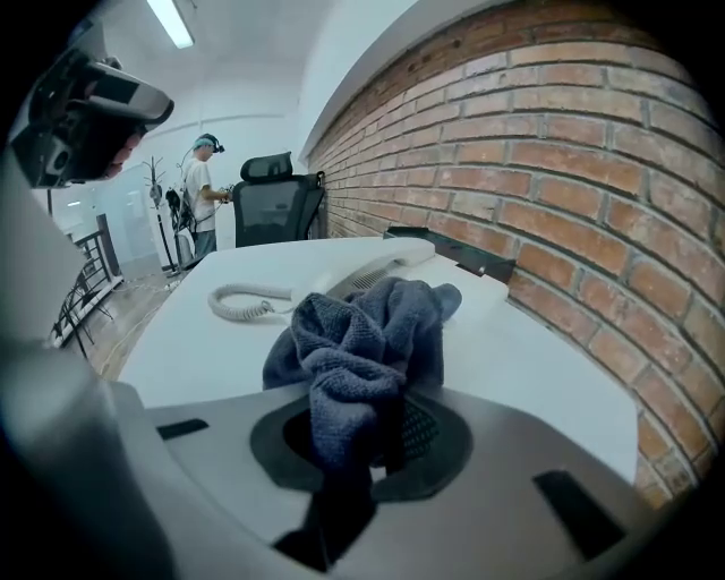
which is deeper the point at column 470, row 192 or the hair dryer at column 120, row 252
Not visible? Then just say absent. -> absent
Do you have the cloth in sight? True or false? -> True.
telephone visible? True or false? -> True.
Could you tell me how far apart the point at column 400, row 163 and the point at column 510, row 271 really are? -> 47.5 cm.
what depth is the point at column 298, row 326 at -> 9.4 cm.
